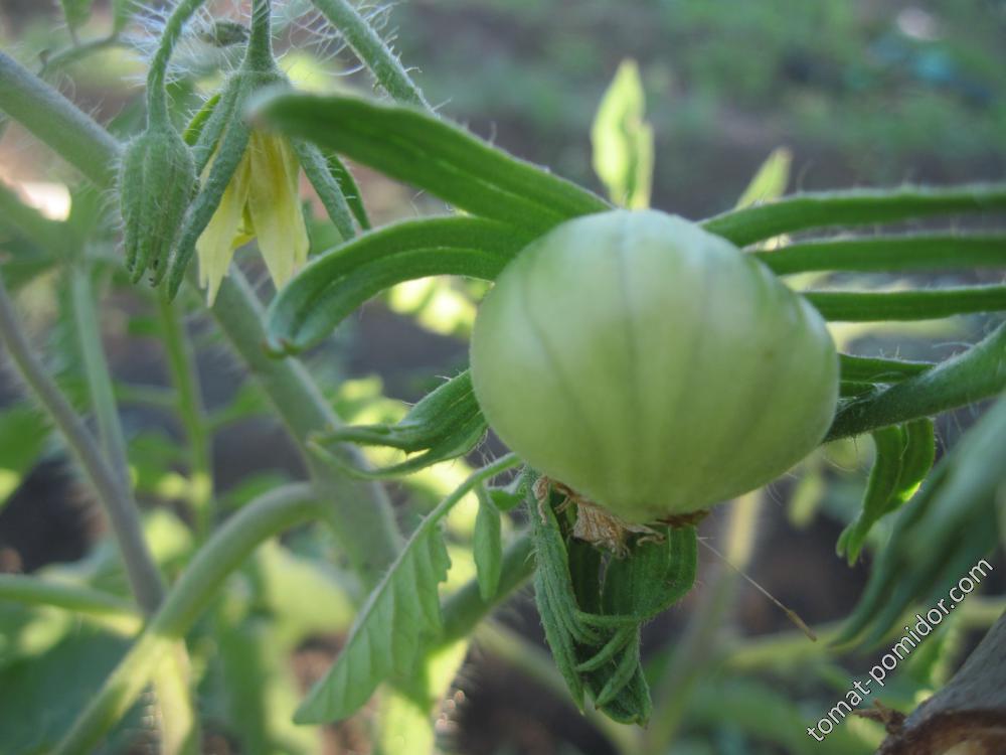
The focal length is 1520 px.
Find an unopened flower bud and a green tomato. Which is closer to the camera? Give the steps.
Unopened flower bud: pixel (153, 195), depth ≈ 14.2 cm
Green tomato: pixel (652, 364), depth ≈ 11.2 cm
Comparison: 11.2 < 14.2
Answer: green tomato
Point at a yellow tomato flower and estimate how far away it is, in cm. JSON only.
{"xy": [258, 215], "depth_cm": 15.2}
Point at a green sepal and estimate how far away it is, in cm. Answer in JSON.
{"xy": [433, 157], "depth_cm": 11.5}
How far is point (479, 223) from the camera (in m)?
0.122
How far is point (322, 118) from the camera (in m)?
0.108
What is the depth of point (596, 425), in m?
0.115
